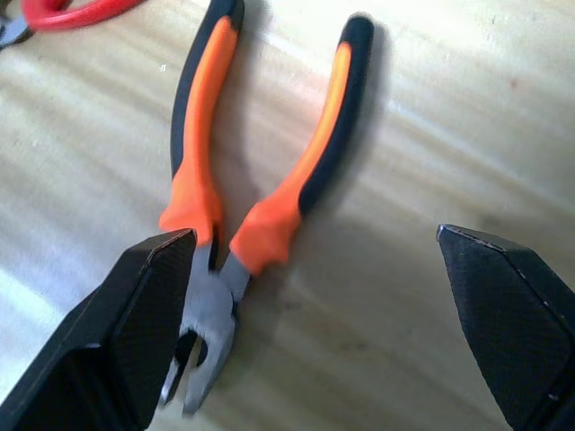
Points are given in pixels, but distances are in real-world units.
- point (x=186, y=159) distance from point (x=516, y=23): 133 millimeters
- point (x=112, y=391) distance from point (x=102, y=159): 104 millimeters
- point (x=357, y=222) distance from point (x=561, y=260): 68 millimeters
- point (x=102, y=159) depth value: 140 millimeters
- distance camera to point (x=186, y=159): 121 millimeters
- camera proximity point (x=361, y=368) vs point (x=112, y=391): point (x=112, y=391)
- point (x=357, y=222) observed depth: 123 millimeters
